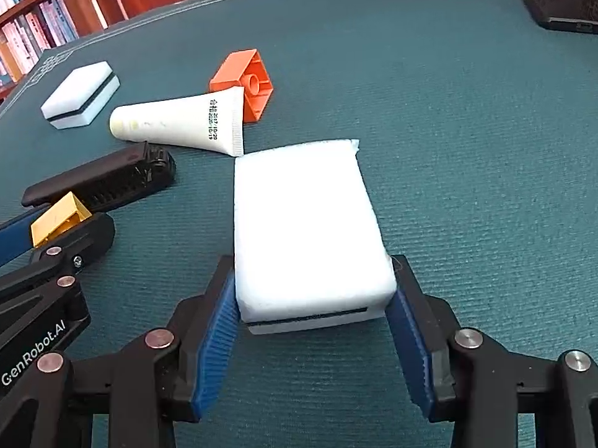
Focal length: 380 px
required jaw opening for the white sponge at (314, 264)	4.3 centimeters
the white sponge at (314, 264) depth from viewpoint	10.5 centimeters
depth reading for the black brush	18.5 centimeters
